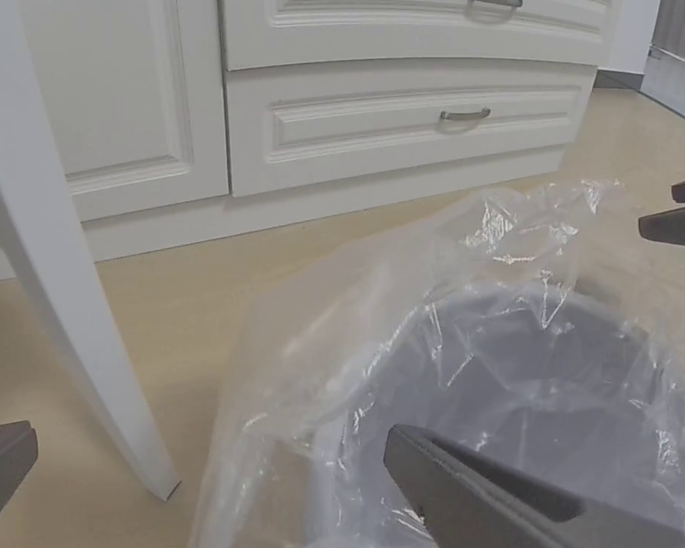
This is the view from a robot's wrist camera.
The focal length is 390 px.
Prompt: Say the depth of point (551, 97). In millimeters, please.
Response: 714

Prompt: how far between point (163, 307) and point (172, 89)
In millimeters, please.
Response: 279

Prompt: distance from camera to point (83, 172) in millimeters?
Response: 391

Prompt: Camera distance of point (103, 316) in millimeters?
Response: 145

